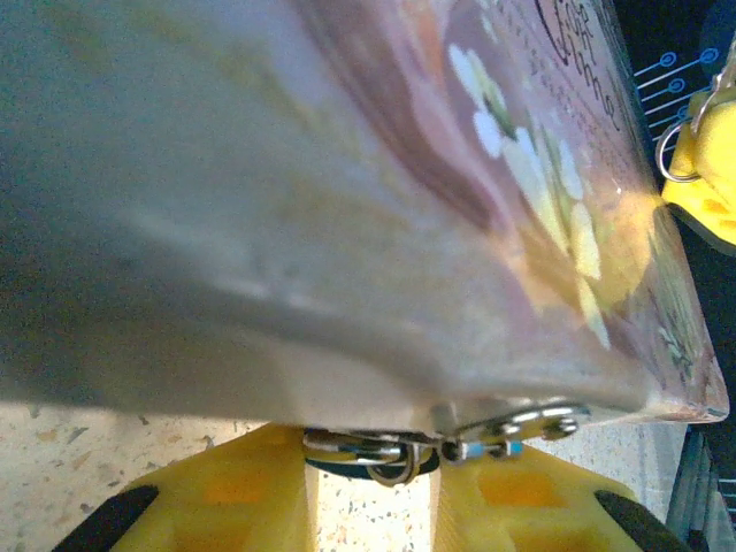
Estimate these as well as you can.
closest between the padlock near (718, 155) and pixel (659, 120):
The padlock near (718, 155).
farther target (pixel (711, 201), pixel (74, 431)):
Pixel (711, 201).
pixel (208, 444) distance from lens:
9.9 cm.
